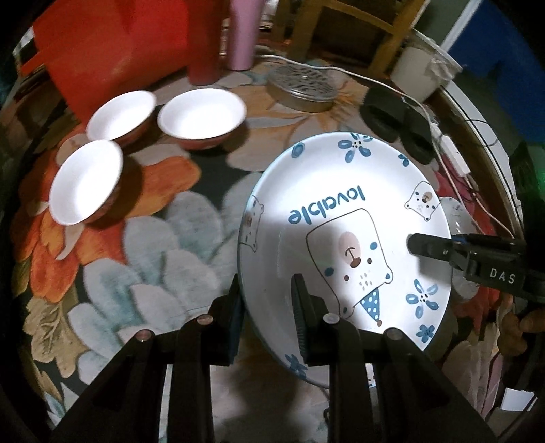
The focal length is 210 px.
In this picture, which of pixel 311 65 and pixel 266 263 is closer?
pixel 266 263

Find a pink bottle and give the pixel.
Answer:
[244,32]

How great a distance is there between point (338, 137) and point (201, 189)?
0.167 metres

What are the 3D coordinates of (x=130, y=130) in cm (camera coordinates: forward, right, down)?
(19.5, -17.3, -12.0)

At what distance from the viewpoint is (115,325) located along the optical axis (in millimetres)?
162

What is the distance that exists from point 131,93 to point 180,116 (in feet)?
0.340

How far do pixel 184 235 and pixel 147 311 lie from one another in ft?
0.306

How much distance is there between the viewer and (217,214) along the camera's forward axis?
0.231 meters

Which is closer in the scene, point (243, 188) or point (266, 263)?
point (266, 263)

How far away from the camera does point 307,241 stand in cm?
14.2

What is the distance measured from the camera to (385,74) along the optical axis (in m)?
0.527

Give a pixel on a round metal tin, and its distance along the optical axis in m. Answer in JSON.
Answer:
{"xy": [301, 89], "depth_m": 0.298}

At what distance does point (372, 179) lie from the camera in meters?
0.158

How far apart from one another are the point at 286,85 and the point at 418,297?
13.80 inches

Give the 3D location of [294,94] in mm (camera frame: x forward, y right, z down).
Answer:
(295, 37, -218)

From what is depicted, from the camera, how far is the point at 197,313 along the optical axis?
0.189 m

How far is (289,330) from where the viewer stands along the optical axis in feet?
0.382

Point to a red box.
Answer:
(112, 44)

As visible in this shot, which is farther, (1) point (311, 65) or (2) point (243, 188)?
(1) point (311, 65)

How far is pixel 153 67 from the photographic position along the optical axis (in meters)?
0.243
